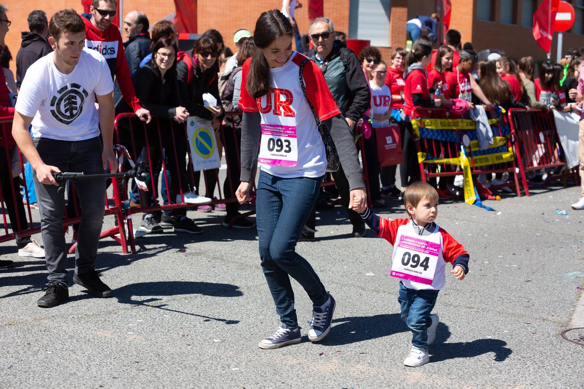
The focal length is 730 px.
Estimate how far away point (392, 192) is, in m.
10.086
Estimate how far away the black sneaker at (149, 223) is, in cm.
763.3
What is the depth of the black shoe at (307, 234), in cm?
729.3
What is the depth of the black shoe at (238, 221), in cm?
785.5
